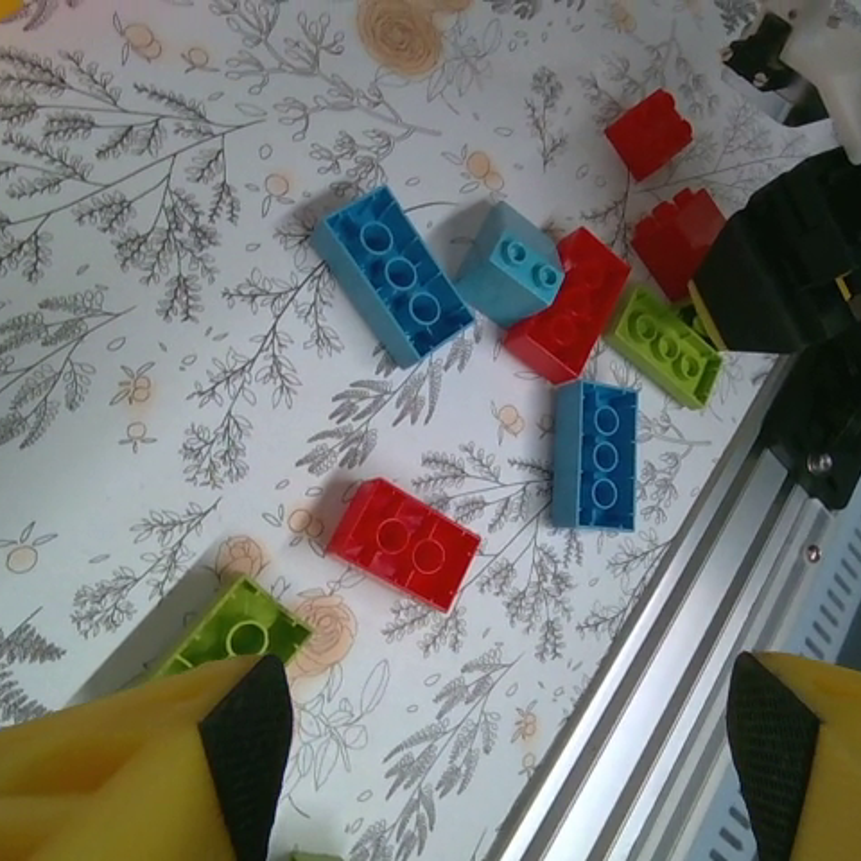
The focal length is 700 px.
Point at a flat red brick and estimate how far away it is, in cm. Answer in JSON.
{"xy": [402, 544], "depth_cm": 25.5}
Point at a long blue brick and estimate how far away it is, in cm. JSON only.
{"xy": [391, 273], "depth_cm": 27.8}
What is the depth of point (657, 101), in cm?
34.8
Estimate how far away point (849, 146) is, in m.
0.252
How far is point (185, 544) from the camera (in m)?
0.241
